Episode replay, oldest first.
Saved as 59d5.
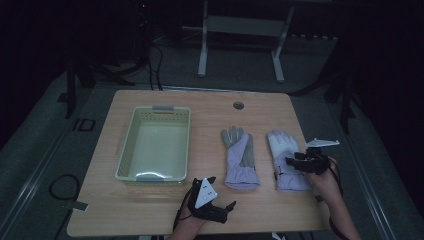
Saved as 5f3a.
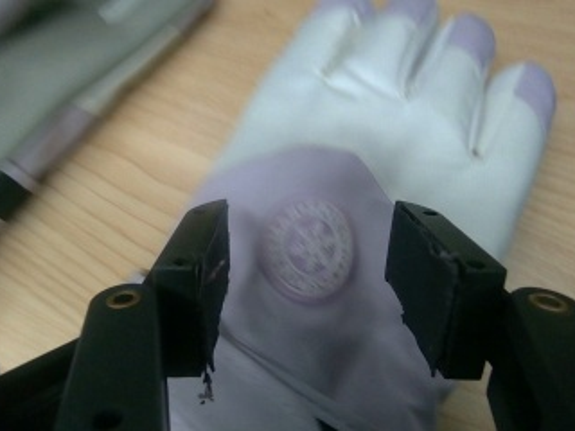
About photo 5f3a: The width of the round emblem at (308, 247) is 0.033m.
